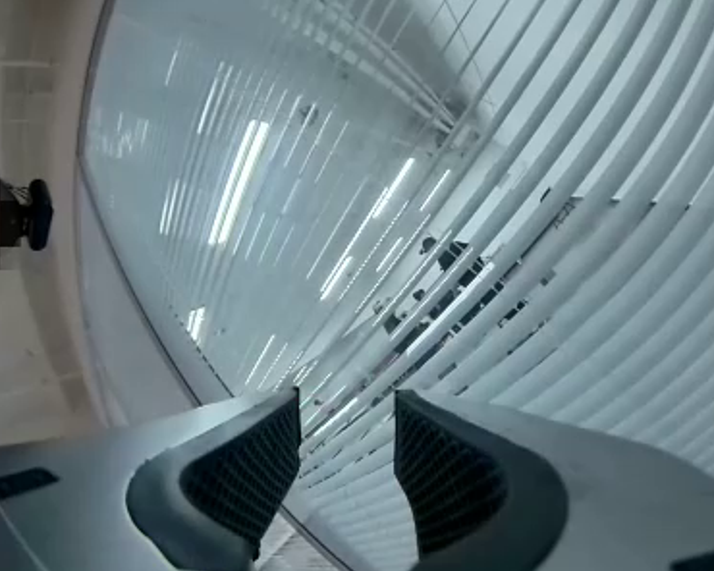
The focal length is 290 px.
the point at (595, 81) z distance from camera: 5.5 inches.
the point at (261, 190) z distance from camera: 12.1 inches.
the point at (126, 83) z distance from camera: 15.9 inches.
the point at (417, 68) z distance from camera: 7.6 inches.
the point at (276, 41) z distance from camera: 9.3 inches.
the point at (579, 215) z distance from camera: 7.0 inches.
